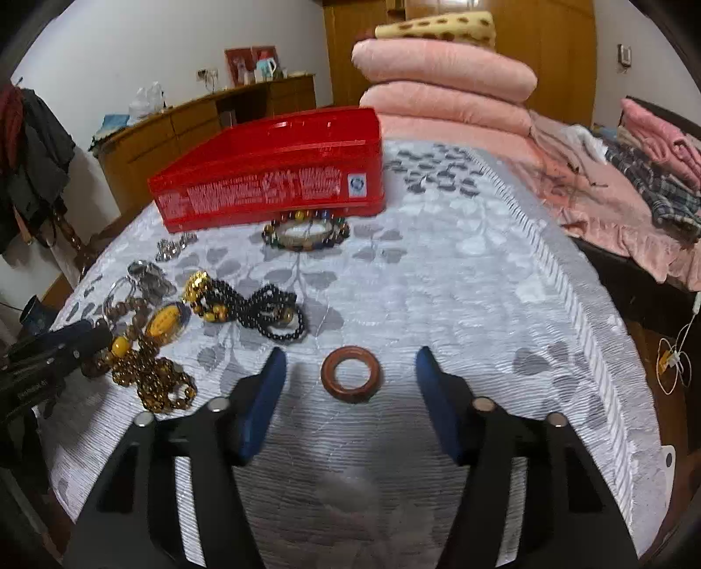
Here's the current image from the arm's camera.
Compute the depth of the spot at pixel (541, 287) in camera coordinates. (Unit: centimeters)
15.9
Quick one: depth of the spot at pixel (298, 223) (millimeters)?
232
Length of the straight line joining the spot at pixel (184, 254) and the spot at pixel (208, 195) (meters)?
0.060
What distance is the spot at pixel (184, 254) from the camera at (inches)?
8.7
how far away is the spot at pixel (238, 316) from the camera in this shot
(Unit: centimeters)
15.6
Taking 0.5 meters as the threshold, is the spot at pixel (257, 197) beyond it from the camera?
No.
